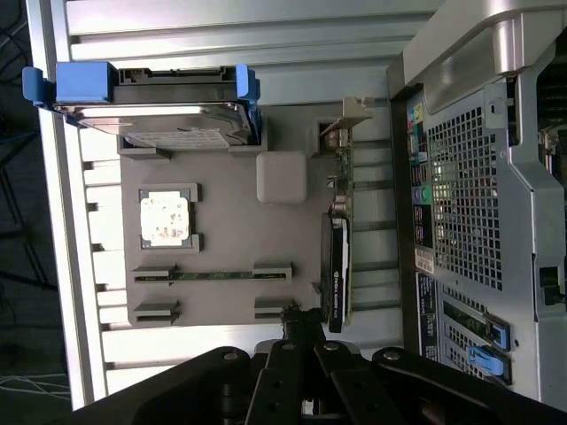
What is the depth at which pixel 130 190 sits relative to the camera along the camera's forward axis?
1.075ft

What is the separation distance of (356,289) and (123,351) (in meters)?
0.240

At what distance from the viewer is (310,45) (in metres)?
0.330

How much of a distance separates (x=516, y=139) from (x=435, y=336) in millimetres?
212

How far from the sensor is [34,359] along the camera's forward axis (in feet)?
3.866

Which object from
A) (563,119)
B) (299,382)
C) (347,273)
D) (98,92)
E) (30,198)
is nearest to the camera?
(299,382)

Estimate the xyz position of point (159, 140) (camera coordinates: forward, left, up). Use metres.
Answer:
(0.261, 0.092, 0.057)

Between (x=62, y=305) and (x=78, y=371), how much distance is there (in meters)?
0.069

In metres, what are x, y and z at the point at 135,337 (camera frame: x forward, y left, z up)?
(0.345, 0.146, -0.120)

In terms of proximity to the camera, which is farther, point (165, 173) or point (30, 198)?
point (30, 198)

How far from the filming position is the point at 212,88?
0.594 feet

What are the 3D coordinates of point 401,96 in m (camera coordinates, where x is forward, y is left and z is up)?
(0.306, -0.105, 0.107)

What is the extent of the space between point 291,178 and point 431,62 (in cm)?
13.4

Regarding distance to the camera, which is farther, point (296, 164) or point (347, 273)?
point (347, 273)

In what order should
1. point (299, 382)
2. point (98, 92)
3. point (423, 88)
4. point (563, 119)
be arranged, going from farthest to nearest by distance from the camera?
point (563, 119) > point (423, 88) > point (98, 92) > point (299, 382)

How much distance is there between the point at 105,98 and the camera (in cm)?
17.5

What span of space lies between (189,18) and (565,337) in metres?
0.375

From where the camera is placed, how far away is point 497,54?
0.596 ft

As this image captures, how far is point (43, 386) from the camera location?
1186 mm

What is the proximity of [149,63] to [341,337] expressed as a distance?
0.326m

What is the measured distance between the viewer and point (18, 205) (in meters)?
1.123

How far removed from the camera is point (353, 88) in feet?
1.086

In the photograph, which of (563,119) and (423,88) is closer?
(423,88)
